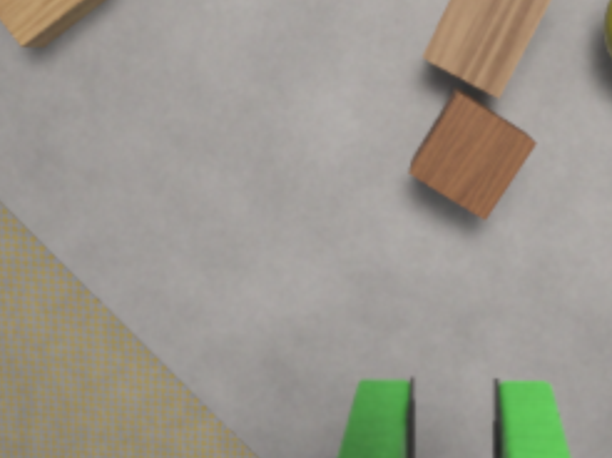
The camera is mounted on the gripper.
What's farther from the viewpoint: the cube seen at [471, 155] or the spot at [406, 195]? the spot at [406, 195]
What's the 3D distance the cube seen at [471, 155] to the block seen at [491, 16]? 0.077 m
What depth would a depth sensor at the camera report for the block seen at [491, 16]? 0.371 m
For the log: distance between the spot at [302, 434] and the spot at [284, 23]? 0.284 m
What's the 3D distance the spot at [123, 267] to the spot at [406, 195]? 0.199 m
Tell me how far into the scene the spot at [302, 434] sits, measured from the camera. 0.505 m
